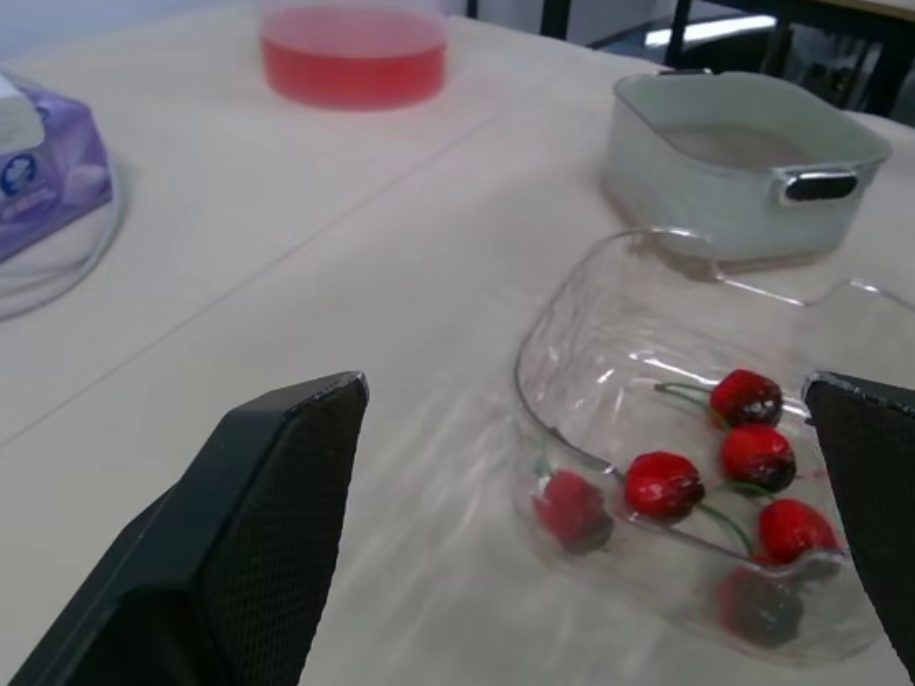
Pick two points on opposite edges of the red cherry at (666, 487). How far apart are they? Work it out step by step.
Real size ~ 3.0 cm
Endpoints: (630, 469), (696, 503)
Size in the image = sqrt((696 - 630)**2 + (503 - 469)**2) = 74 px
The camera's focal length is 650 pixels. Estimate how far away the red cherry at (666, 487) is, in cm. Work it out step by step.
Distance = focal length * real size / size in the image = 650 * 3.0 / 74 = 26.4 cm
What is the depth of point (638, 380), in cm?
32.9
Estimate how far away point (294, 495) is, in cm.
7.3
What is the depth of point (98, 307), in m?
0.331
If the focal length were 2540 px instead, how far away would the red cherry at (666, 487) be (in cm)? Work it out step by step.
Distance = focal length * real size / size in the image = 2540 * 3.0 / 74 = 103.0 cm
